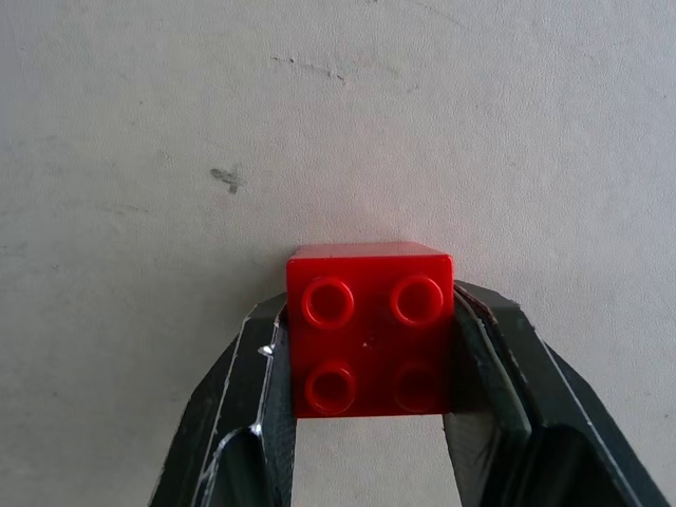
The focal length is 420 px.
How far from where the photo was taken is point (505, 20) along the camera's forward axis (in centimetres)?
9.9

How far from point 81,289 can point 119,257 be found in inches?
0.50

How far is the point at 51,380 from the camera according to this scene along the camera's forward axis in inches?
4.08

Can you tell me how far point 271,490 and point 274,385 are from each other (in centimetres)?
1.5

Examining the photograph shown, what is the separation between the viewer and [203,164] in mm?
100

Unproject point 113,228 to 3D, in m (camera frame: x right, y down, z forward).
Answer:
(-0.054, -0.006, 0.101)

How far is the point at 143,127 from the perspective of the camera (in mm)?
99

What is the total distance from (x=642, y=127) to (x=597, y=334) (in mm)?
53

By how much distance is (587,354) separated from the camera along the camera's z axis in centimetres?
10.8

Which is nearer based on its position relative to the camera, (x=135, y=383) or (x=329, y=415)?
(x=329, y=415)

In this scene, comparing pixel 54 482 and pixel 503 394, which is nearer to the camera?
pixel 503 394

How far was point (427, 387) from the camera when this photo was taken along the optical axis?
0.257 ft

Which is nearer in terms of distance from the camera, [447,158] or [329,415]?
[329,415]

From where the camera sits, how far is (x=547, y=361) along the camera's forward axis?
0.063 meters

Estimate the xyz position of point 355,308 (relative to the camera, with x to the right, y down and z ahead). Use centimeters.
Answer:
(0.4, 1.0, 7.8)

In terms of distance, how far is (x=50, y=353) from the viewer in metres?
0.103

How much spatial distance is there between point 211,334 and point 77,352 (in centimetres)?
3.4

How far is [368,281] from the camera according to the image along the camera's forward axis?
0.078 meters

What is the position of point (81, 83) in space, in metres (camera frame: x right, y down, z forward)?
(-0.060, -0.040, 0.098)

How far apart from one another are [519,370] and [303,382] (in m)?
0.038

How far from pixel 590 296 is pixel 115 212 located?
0.120 m
